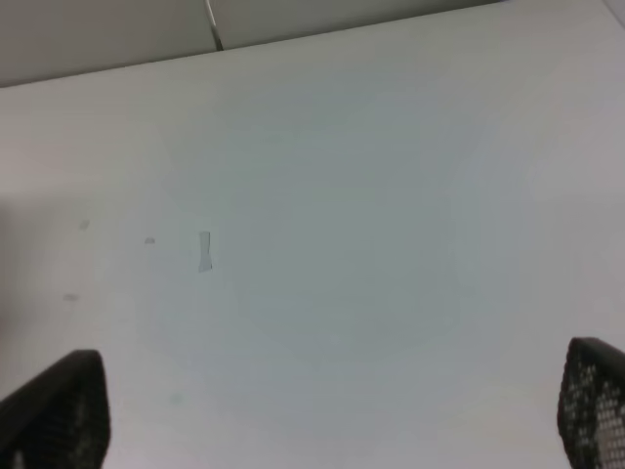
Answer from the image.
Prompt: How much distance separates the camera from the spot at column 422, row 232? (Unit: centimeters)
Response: It's roughly 44.6 centimeters from the lens.

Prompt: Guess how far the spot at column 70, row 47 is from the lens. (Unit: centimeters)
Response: The depth is 62.4 centimeters.

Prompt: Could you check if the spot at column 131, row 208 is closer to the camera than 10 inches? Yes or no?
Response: No.

